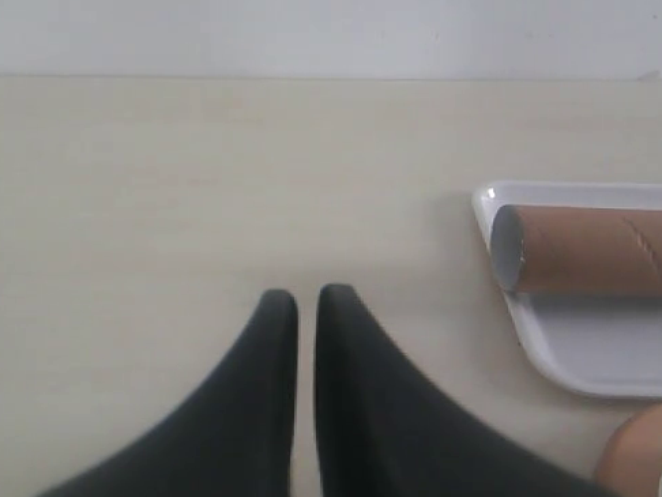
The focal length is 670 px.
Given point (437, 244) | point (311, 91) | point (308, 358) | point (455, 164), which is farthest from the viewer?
point (311, 91)

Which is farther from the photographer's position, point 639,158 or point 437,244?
point 639,158

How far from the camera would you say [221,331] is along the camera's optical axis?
1.257ft

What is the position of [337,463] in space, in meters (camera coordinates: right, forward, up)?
(0.001, 0.095, -0.029)

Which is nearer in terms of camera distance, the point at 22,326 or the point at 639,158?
the point at 22,326

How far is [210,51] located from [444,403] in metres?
0.617

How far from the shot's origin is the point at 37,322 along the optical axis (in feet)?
1.261

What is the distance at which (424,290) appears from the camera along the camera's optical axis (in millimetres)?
418

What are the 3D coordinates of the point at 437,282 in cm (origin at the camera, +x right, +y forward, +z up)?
(6.6, 42.4, -2.1)

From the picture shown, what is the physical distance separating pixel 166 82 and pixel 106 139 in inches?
4.93

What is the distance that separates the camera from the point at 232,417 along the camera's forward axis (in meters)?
0.075

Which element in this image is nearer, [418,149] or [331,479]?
[331,479]

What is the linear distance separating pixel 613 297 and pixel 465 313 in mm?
93

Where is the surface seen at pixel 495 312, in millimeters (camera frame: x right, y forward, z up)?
(96, 405, -37)

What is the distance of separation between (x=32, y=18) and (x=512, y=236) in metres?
0.495

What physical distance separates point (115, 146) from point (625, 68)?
504mm

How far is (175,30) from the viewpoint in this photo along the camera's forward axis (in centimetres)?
63.0

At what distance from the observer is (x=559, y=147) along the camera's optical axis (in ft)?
1.865

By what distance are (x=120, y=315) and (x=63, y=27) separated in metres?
0.368

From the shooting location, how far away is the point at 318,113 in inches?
23.93

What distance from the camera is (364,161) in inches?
21.28

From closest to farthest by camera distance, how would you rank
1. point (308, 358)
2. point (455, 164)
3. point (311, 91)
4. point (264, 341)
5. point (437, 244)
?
1. point (264, 341)
2. point (308, 358)
3. point (437, 244)
4. point (455, 164)
5. point (311, 91)

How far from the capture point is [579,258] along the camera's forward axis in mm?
383
